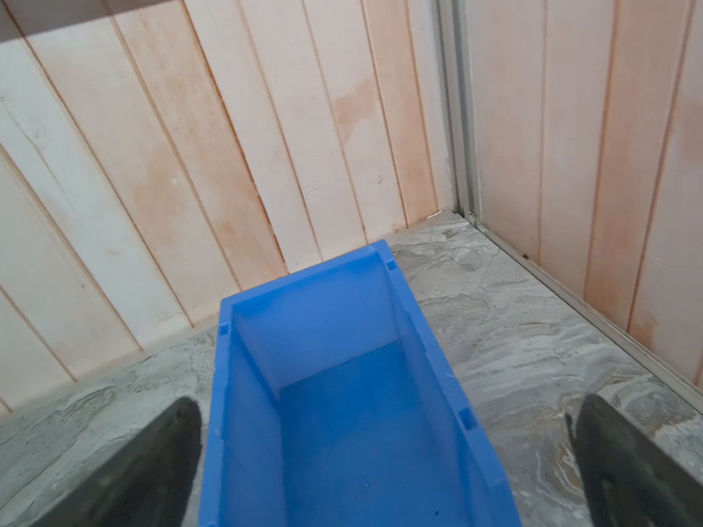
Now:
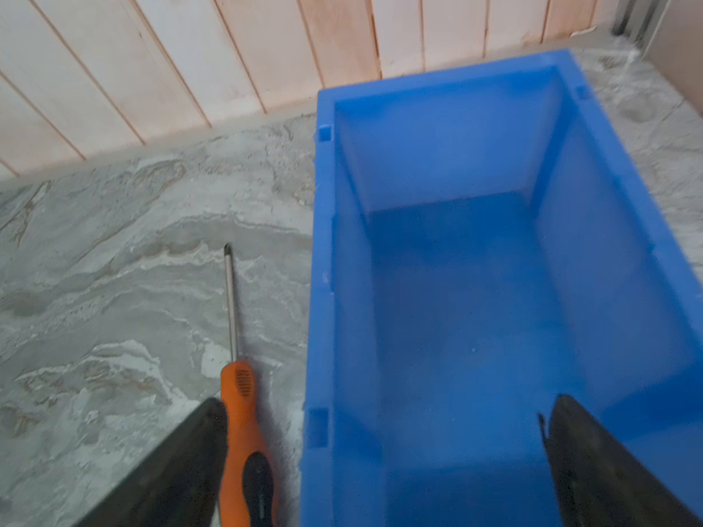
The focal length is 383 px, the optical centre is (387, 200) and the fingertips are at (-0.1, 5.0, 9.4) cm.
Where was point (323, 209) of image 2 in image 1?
[219, 383]
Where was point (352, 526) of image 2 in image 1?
out of view
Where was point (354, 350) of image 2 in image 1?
[247, 495]
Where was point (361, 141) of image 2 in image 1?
[258, 330]
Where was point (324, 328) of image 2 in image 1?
[213, 470]
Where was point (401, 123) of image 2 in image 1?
[285, 311]
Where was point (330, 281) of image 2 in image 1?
[222, 433]
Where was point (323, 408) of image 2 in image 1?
out of view
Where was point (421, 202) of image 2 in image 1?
[322, 369]
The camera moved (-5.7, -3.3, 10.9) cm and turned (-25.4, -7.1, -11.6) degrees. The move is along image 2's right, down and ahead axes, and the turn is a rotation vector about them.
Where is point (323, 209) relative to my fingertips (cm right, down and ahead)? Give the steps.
In image 1: (219, 383)
Lens distortion: small
With the camera's turn undone = (219, 383) rotated by (25.4, 7.1, 11.6) degrees = (271, 171)
Disparity in x = 271 - 323 = -52 px
Pixels from centre = 271 - 387 = -116 px
Depth = (focal length * move right - pixels from centre * move ahead) / disparity = (383 * (-5.7) - (-116) * 10.9) / (-52) = (-2183.1 - (-1264.4)) / (-52) = -918.7 / (-52) = 17.7 cm
Right of the camera = (x - centre x) * depth / focal length = (323 - 387) * 17.7 / 383 = -3.0 cm
Down from the camera = (y - centre y) * depth / focal length = (209 - 200) * 17.7 / 383 = 0.4 cm
Offset = (right, down, depth) - fingertips = (-3.0, 0.4, 17.7) - (-0.1, 5.0, 9.4) = (-2.9, -4.6, 8.3) cm
Would closing now pinch that exact spot? no
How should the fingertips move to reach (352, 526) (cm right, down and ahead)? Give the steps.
In image 1: out of view, so can't triangulate
Depth by eye: about 14.1 cm
Right of the camera: about -1.2 cm
Down from the camera: about 11.3 cm
Offset = (right, down, depth) - fingertips = (-1.2, 11.3, 14.1) - (-0.1, 5.0, 9.4) = (-1.1, 6.3, 4.7) cm
Would closing now pinch that exact spot? no
